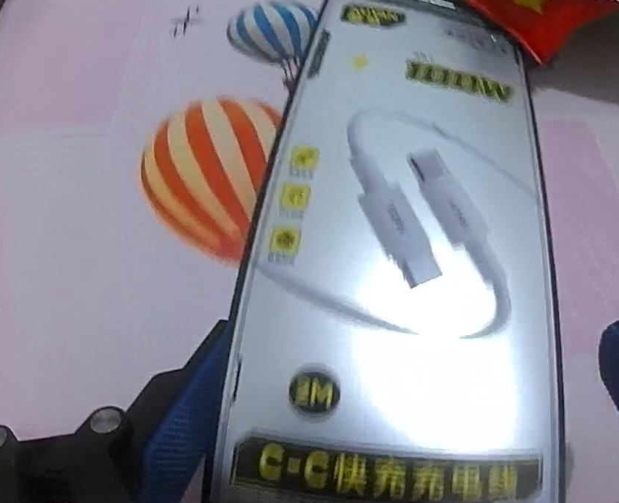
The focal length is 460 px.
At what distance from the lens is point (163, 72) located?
0.527 feet

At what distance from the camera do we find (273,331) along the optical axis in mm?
107

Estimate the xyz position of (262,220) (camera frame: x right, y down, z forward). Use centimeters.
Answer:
(-1.3, -0.8, 12.0)

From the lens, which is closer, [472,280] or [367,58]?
[472,280]

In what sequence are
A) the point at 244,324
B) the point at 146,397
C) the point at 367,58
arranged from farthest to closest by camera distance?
the point at 367,58, the point at 244,324, the point at 146,397

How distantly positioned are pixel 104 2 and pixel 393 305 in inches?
7.43

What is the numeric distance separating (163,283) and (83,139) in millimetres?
65

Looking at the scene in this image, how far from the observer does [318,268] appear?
0.114 m

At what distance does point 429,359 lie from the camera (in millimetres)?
104

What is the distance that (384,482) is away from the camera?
0.301 ft

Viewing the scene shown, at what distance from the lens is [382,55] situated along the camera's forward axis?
14.5 centimetres

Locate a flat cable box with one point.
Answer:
[410, 240]

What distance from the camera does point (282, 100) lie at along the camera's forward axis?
6.19 inches

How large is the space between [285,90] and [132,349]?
0.337ft

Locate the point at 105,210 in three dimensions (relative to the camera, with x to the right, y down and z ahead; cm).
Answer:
(-6.8, -1.2, 13.8)

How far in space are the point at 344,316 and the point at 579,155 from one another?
0.395ft

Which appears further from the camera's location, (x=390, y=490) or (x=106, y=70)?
(x=106, y=70)

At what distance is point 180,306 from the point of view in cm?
12.8
